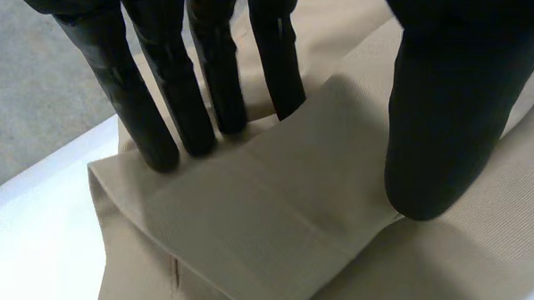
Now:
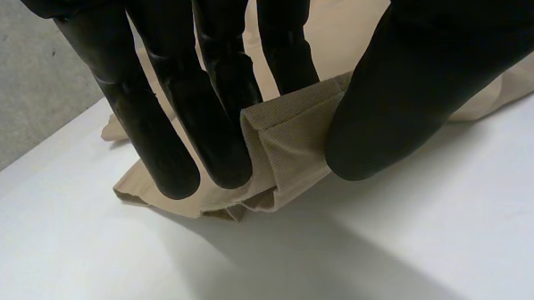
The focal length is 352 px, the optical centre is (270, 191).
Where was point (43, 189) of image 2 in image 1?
[84, 174]
